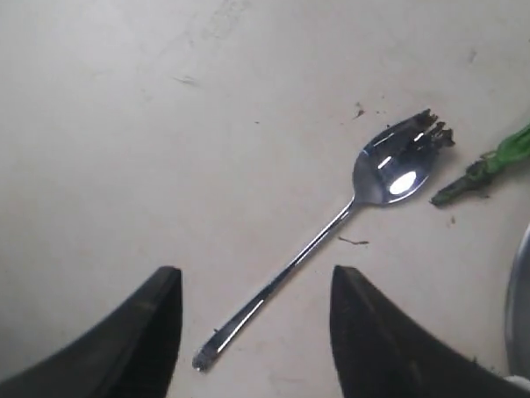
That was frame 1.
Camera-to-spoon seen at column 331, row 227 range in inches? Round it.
11 inches.

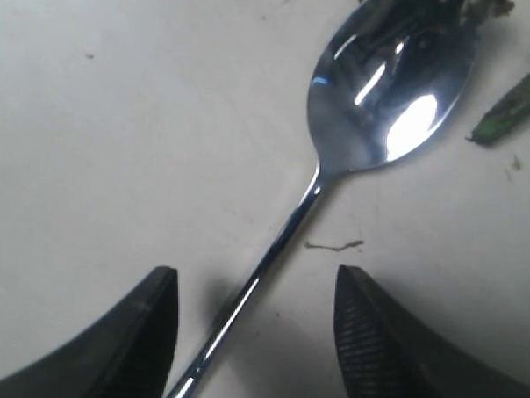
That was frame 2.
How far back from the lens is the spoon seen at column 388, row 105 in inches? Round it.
5 inches.

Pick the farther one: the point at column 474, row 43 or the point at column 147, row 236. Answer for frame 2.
The point at column 147, row 236.

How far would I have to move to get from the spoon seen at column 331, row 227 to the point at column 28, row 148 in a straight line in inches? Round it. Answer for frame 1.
8 inches.

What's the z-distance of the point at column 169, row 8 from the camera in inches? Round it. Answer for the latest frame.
5 inches.

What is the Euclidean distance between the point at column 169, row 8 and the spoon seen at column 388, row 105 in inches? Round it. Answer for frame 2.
3 inches.

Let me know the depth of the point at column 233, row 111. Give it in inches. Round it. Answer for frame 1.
11 inches.

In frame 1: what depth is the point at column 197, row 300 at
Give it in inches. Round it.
11 inches.

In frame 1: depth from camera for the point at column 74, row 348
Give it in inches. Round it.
3 inches.

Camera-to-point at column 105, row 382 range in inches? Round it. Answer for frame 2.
3 inches.

